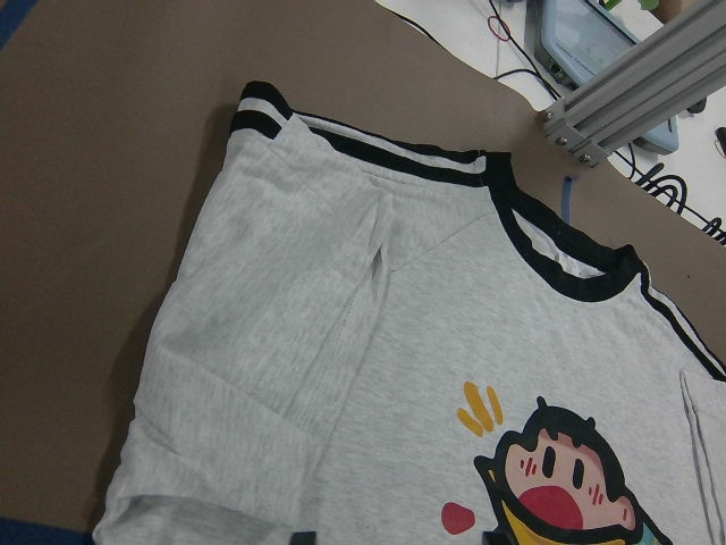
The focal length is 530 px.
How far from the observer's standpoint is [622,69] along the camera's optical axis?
419mm

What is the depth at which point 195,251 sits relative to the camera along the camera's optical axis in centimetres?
25.6

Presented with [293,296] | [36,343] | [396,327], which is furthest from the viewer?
[396,327]

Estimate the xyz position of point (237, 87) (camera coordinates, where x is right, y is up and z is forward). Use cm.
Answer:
(-7.6, 11.4, 32.0)

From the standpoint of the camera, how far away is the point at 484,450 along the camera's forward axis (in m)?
0.32

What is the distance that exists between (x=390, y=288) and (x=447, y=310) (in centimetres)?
4.4

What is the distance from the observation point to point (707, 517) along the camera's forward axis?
40.8 cm

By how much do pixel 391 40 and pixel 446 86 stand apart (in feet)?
0.19

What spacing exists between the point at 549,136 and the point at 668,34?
11.7 centimetres

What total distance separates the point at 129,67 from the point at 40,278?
128 millimetres

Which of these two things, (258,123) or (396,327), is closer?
(258,123)

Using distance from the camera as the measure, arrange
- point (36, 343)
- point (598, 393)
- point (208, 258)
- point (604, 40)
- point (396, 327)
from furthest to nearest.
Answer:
1. point (604, 40)
2. point (598, 393)
3. point (396, 327)
4. point (208, 258)
5. point (36, 343)

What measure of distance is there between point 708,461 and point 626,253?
18.3 cm

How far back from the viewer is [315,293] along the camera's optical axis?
0.958 feet

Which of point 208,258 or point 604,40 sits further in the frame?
point 604,40

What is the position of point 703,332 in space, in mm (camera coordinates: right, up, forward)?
(330, -55, 511)

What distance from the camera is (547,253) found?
1.372 ft

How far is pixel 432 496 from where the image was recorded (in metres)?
0.29

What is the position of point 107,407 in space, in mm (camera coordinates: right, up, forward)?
(-109, -56, 225)

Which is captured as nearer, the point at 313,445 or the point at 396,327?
the point at 313,445

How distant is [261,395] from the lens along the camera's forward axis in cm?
25.8

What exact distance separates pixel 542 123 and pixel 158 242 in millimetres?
362

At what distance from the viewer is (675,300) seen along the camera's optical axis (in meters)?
0.50
